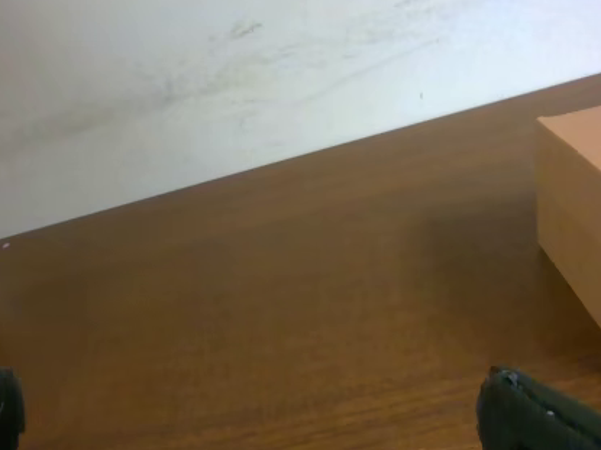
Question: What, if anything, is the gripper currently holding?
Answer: Nothing

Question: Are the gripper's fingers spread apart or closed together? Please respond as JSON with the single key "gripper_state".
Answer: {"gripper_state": "spread apart"}

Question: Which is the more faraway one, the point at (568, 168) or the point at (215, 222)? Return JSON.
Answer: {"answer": "point at (215, 222)"}

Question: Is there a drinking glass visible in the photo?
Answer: No, there is no drinking glass visible in the photo.

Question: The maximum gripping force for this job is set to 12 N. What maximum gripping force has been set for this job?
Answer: 12 N

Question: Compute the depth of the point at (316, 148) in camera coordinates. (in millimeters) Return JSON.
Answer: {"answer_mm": 625}

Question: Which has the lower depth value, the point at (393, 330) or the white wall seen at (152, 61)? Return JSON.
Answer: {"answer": "point at (393, 330)"}

